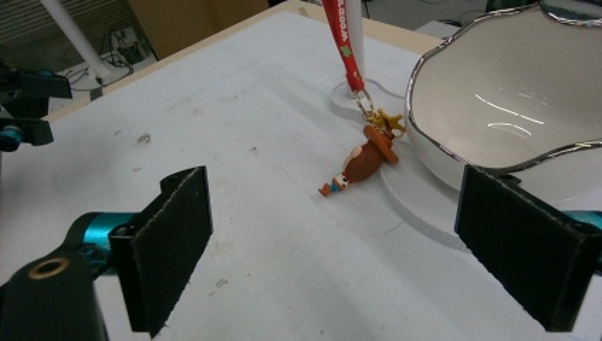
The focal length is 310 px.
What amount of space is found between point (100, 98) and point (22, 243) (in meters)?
0.266

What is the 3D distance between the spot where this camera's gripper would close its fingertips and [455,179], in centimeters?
12.3

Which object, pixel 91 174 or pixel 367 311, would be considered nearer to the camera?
pixel 367 311

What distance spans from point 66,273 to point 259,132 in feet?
0.974

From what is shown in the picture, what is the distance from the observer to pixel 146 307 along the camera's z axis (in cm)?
6.6

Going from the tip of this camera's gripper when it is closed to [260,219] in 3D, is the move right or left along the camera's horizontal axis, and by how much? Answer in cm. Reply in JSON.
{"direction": "left", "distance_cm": 4.3}

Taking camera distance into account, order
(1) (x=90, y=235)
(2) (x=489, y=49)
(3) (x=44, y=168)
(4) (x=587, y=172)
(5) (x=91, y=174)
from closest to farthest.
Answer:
(1) (x=90, y=235)
(4) (x=587, y=172)
(2) (x=489, y=49)
(5) (x=91, y=174)
(3) (x=44, y=168)

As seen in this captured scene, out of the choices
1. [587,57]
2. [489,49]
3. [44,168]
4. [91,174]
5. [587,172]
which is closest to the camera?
[587,172]

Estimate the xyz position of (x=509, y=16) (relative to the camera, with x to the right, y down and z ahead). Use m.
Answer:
(0.142, -0.105, 0.209)

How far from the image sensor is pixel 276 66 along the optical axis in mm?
444

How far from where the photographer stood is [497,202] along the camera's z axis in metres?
0.082

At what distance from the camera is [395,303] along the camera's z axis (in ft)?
0.650

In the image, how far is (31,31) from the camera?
7.445 feet

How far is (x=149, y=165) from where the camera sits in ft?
1.134

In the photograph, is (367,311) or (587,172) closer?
(587,172)

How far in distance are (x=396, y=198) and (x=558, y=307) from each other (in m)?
0.172

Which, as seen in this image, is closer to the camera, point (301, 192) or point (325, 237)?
point (325, 237)

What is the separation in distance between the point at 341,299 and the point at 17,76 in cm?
37.2

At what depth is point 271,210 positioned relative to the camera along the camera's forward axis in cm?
26.8

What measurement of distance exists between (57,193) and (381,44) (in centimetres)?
44.1

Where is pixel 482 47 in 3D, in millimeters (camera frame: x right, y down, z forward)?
(134, -90, 226)

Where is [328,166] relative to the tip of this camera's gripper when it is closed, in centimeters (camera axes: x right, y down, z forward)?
(1.7, -1.0, 17.7)

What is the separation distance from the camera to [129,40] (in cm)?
196.9

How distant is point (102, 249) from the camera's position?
6.8 centimetres

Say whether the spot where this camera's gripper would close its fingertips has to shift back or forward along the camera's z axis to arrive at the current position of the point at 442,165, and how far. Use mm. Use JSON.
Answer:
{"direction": "forward", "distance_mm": 83}

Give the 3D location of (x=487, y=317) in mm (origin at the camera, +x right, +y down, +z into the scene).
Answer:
(111, 88, 182)

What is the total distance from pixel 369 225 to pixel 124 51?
87.00 inches
